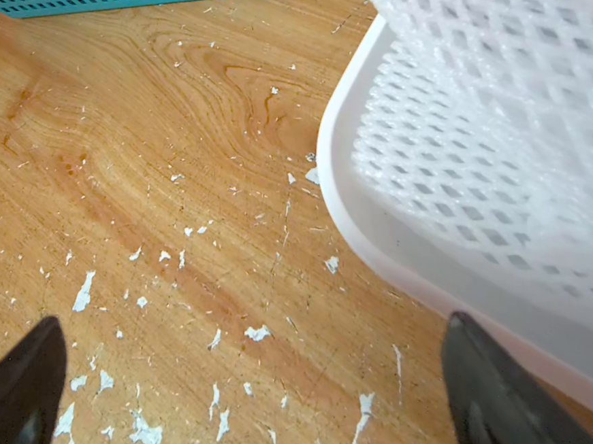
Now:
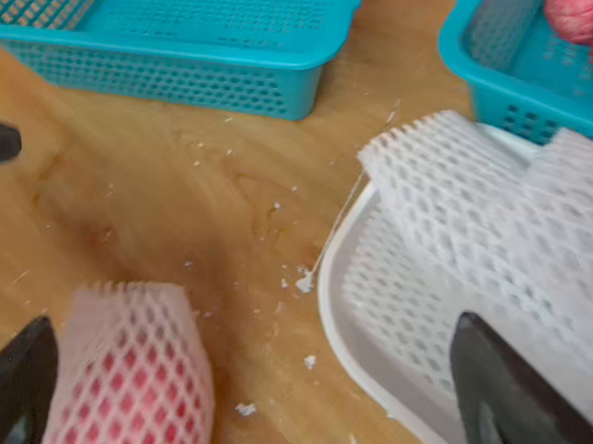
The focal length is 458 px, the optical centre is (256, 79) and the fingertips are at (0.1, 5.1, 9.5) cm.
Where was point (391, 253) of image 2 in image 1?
[416, 101]
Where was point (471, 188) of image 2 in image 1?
out of view
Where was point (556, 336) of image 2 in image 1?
out of view
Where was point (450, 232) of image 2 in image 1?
[496, 37]
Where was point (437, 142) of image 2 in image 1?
out of view
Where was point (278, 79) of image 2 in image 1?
out of view
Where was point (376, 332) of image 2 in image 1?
[407, 209]
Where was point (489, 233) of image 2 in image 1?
[560, 23]
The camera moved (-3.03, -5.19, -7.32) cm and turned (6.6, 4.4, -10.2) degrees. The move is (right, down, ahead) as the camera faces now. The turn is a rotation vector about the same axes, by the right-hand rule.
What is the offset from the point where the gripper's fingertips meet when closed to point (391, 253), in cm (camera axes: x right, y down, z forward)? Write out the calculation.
In image 1: (416, 101)
Lens distortion: small, but non-square pixels can throw off triangulation
Depth ≈ 25.5 cm
Right of the camera ≈ 7.6 cm
Down from the camera ≈ 9.1 cm
Offset = (right, down, depth) - fingertips = (7.6, 9.1, 25.5) - (0.1, 5.1, 9.5) = (7.5, 4.0, 16.0) cm
Would closing now pinch that exact spot? no
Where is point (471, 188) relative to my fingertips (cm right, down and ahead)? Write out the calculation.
In image 1: out of view, so can't triangulate
Depth ≈ 22.8 cm
Right of the camera ≈ 10.7 cm
Down from the camera ≈ 5.1 cm
Offset = (right, down, depth) - fingertips = (10.7, 5.1, 22.8) - (0.1, 5.1, 9.5) = (10.6, 0.0, 13.3) cm
Would closing now pinch that exact spot? no
